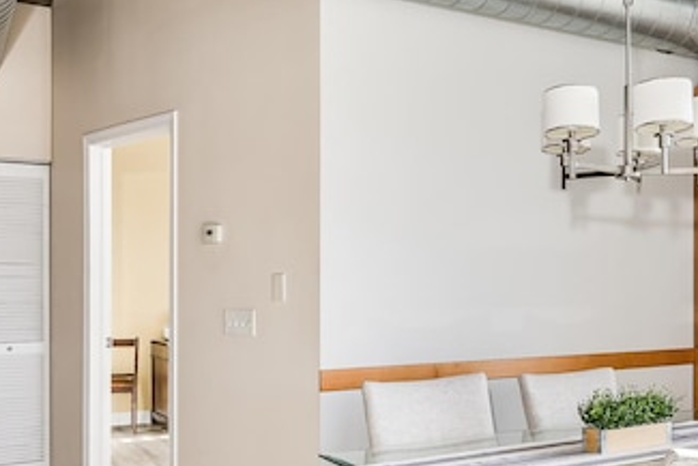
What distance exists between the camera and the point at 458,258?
3.97 m

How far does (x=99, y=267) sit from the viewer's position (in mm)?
5135

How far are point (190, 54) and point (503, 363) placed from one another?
217 cm

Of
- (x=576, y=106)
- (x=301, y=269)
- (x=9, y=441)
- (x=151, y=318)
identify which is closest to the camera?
(x=576, y=106)

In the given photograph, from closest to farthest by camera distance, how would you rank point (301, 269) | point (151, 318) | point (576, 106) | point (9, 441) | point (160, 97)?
point (576, 106)
point (301, 269)
point (160, 97)
point (9, 441)
point (151, 318)

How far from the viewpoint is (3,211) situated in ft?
18.6

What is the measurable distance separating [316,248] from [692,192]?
2407 millimetres

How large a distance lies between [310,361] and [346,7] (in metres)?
1.54

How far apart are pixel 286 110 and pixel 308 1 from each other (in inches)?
18.7

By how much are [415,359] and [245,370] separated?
79cm

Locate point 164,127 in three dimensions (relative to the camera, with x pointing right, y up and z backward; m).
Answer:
(-0.93, 0.53, -4.55)

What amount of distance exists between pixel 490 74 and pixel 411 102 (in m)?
0.49

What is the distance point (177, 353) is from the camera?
14.3ft

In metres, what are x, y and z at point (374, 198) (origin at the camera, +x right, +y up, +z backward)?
(0.12, 0.15, -3.79)

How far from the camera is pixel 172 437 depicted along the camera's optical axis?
439 centimetres

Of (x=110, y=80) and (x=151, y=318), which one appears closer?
(x=110, y=80)

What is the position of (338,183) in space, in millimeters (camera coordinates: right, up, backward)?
(-39, 210, -3707)

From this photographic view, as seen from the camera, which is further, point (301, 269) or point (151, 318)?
point (151, 318)

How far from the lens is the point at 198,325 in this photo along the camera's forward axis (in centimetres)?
425

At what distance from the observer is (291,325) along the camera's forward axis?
376cm

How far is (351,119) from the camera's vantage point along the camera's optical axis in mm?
3751

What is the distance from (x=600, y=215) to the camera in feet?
14.6

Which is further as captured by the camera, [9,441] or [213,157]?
[9,441]
